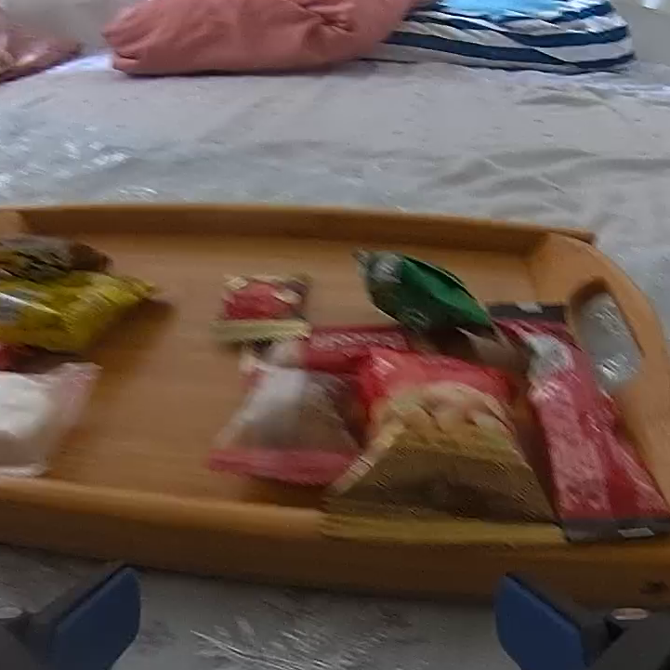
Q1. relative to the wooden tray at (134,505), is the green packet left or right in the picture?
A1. right

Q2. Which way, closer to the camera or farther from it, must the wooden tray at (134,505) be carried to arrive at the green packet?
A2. farther

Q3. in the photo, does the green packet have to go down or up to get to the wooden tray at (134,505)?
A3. down

